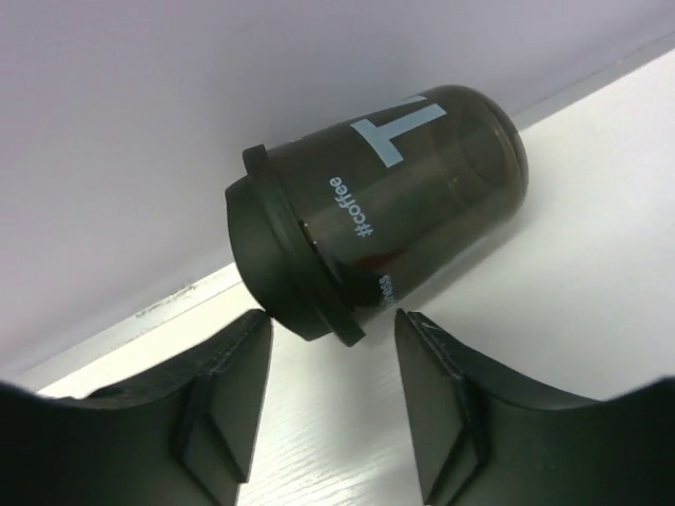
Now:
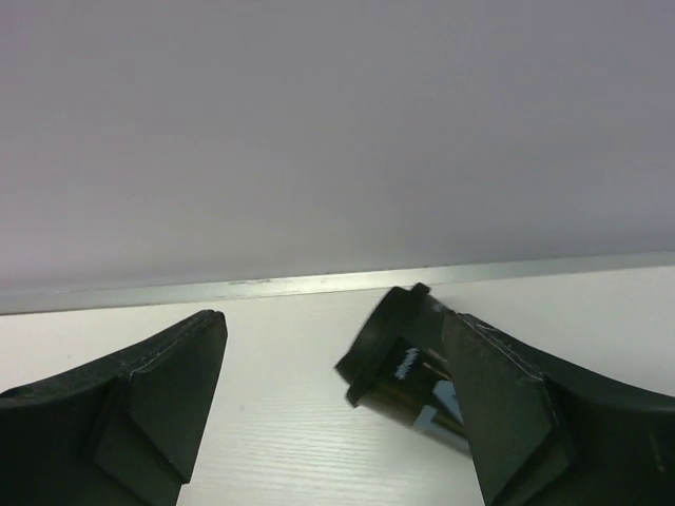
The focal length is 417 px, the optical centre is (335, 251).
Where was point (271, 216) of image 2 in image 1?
[133, 169]
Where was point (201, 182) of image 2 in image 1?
out of view
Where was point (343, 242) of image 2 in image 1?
hidden
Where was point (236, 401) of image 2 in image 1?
hidden
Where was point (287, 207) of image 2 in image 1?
[150, 139]
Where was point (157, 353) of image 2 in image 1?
on the gripper
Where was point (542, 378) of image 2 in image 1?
on the gripper
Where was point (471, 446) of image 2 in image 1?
on the gripper
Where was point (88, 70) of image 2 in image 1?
out of view
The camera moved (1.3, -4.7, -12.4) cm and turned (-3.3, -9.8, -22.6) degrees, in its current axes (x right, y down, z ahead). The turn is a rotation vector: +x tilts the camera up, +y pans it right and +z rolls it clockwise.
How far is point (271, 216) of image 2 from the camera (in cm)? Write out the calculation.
Same point in image 1: (133, 169)
Lens distortion: small
Corrected for the turn = (133, 169) rotated by (3.3, 9.8, 22.6) degrees = (259, 94)
Shift in y = 94 - 216 = -122 px
Pixels from centre = 94 - 251 = -157 px
Depth = (focal length × move down - pixels from centre × move ahead) / shift = (417 × (-4.7) - (-157) × (-12.4)) / (-122) = (-1959.9 - 1946.8) / (-122) = -3906.7 / (-122) = 32.0 cm
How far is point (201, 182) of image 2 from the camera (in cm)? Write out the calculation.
Same point in image 1: out of view, so can't triangulate
Estimated depth ≈ 29.3 cm
